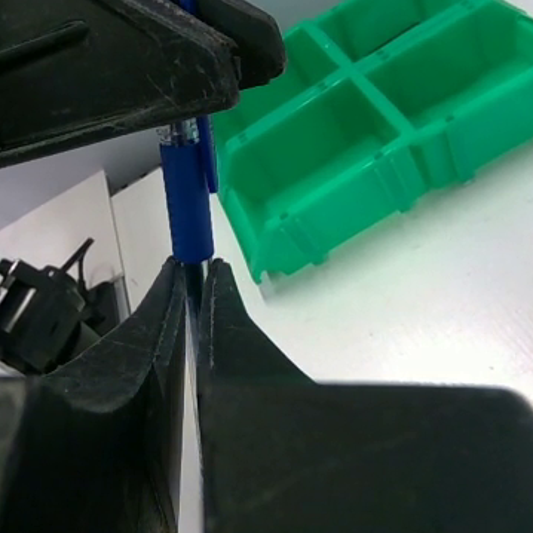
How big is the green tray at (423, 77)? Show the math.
Physical size ≈ 33.1 cm
Edges: (220, 193), (531, 19)
Apparent size = √((531 − 220)² + (193 − 19)²) = 356 px
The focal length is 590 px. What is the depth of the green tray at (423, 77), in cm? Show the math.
Distance = focal length × physical size ÷ apparent size = 590 × 33.1 ÷ 356 = 54.9 cm
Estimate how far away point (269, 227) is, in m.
0.479
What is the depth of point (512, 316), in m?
0.418
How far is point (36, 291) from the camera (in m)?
0.462
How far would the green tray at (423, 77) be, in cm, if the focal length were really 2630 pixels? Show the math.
Distance = focal length × physical size ÷ apparent size = 2630 × 33.1 ÷ 356 = 244.5 cm
